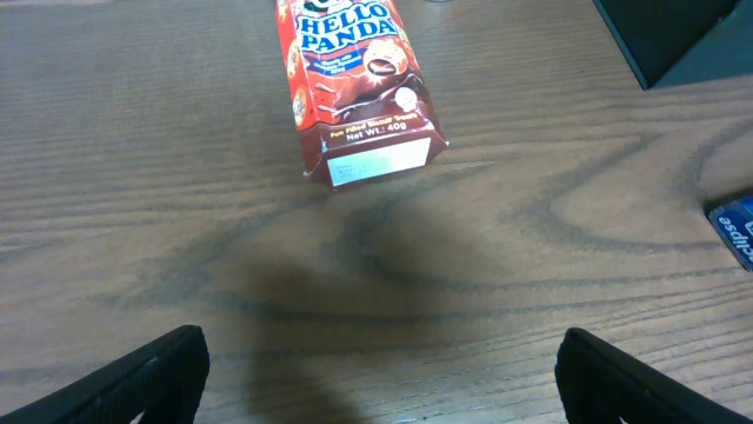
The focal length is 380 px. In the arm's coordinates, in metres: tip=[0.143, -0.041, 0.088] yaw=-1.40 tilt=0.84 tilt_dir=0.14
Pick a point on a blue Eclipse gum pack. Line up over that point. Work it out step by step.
Blue Eclipse gum pack: at (731, 218)
Spot straight below the gripper: (368, 356)
Error right in the image ~ 0.205 m
Error up in the image ~ 0.075 m
Image right, in the arm's axes = (cos(yaw), sin(yaw)) = (cos(-1.40), sin(-1.40)) = (0.170, -0.985)
Image up, in the arm's axes = (-sin(yaw), cos(yaw)) = (0.985, 0.170)
Move = error right * image right + error up * image up = 0.205 * (0.170, -0.985) + 0.075 * (0.985, 0.170) = (0.109, -0.189) m
Target = tip + move = (0.143, -0.041) + (0.109, -0.189) = (0.252, -0.230) m
Length of the move = sqrt(0.109**2 + (-0.189)**2) = 0.218 m
Lined up already (within 0.02 m)? 0.218 >= 0.02, so no
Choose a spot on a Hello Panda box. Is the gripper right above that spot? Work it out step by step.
Hello Panda box: at (367, 123)
Spot straight below the gripper: (368, 356)
Error right in the image ~ -0.003 m
Error up in the image ~ 0.109 m
Image right, in the arm's axes = (cos(yaw), sin(yaw)) = (cos(-1.40), sin(-1.40)) = (0.170, -0.985)
Image up, in the arm's axes = (-sin(yaw), cos(yaw)) = (0.985, 0.170)
Move = error right * image right + error up * image up = -0.003 * (0.170, -0.985) + 0.109 * (0.985, 0.170) = (0.107, 0.021) m
Target = tip + move = (0.143, -0.041) + (0.107, 0.021) = (0.250, -0.020) m
Length of the move = sqrt(0.107**2 + 0.021**2) = 0.109 m
Lined up (within 0.02 m)? 0.109 >= 0.02, so no
